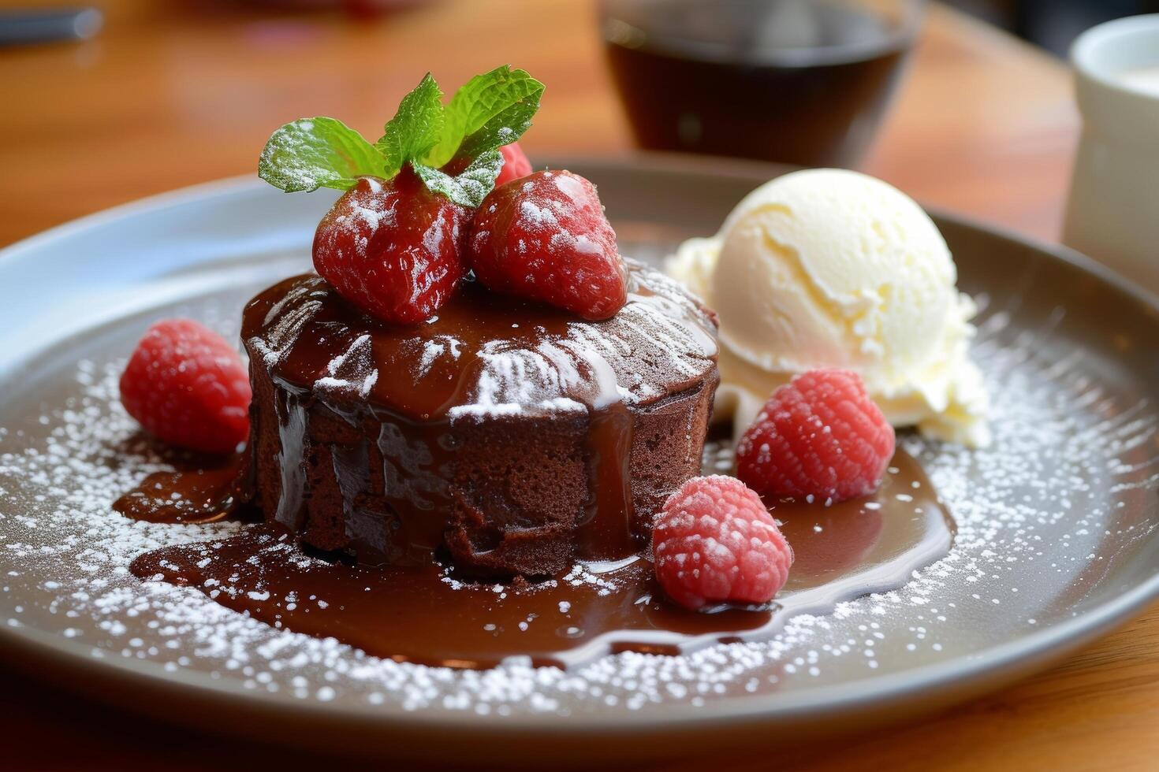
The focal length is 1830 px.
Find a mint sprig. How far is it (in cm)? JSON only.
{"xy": [413, 140], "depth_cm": 27.7}
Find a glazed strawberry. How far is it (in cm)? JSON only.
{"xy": [549, 244], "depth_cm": 27.6}
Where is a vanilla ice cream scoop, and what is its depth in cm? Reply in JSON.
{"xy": [840, 301], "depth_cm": 32.6}
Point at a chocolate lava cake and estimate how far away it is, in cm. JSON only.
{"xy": [475, 421], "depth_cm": 27.0}
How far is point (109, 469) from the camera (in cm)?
30.2
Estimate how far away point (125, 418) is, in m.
0.32
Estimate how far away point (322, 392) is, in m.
0.27
